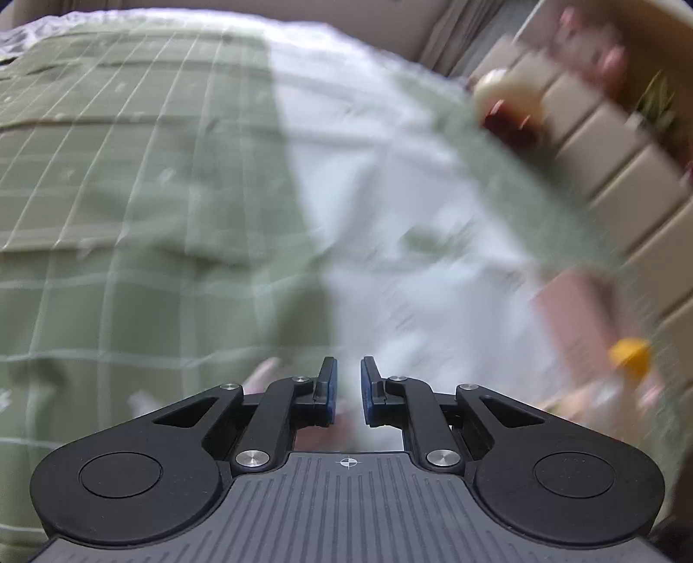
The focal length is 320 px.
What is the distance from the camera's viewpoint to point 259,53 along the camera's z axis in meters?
0.459

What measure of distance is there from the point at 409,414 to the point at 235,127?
0.321 meters

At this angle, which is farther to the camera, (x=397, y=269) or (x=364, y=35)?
(x=364, y=35)

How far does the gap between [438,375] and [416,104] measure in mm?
580

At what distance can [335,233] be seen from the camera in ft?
0.838

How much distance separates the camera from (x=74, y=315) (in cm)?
12.8

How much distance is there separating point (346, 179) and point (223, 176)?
0.121m

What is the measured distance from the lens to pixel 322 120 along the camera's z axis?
1.211ft

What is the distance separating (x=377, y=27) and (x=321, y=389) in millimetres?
2035

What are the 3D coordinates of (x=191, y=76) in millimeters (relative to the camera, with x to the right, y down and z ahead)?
(-213, -284, 330)

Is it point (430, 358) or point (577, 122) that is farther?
point (577, 122)

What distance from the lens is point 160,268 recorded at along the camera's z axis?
169mm

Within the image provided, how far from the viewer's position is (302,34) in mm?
663

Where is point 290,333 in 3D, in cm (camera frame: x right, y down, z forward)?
(-3.4, 2.8, 18.7)

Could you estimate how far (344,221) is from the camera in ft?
0.881

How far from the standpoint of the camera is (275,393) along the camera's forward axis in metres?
0.089

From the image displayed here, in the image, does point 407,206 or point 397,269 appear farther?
point 407,206

